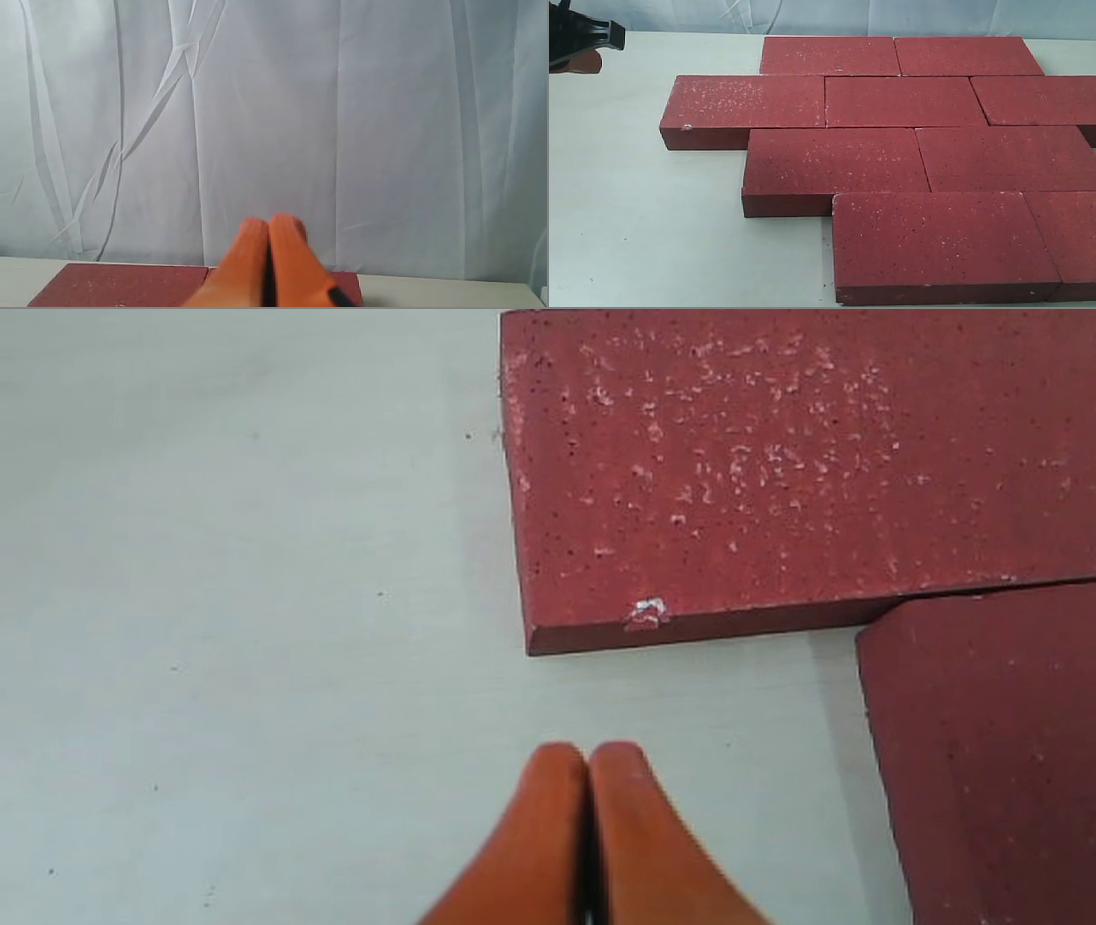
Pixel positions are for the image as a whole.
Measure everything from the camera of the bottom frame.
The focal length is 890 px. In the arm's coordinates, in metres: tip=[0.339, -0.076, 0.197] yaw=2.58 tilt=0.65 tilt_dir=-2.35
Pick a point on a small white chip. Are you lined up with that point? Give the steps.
Small white chip: at (648, 612)
Where the gripper would land if it went straight down: (487, 822)
Gap right in the image ≈ 0.049 m
Gap up in the image ≈ 0.067 m
Image right, in the arm's axes = (cos(yaw), sin(yaw)) = (cos(2.58), sin(2.58)) = (-0.846, 0.533)
Image up, in the arm's axes = (-sin(yaw), cos(yaw)) = (-0.533, -0.846)
Move = gap right × image right + gap up × image up = 0.049 × (-0.846, 0.533) + 0.067 × (-0.533, -0.846) = (-0.077, -0.031) m
Target = tip + move = (0.339, -0.076) + (-0.077, -0.031) = (0.262, -0.107) m
Distance to move = √((-0.077)² + (-0.031)²) = 0.083 m
Lined up (within 0.02 m)? 0.083 ≥ 0.02, so no
